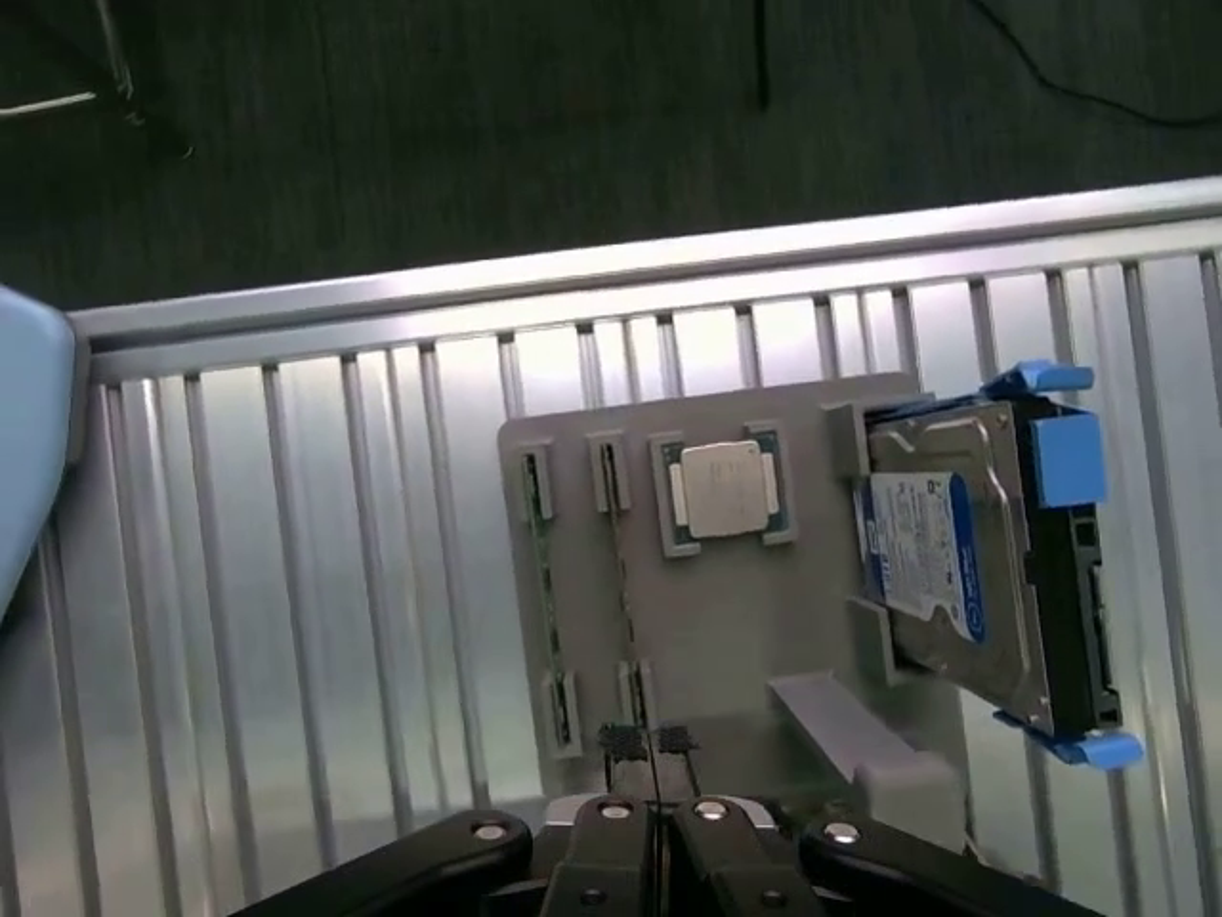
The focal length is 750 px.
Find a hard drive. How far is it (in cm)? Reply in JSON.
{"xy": [978, 497], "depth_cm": 24.4}
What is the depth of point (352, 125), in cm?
121.3
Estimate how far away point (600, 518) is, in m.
0.37
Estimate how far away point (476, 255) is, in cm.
120.6
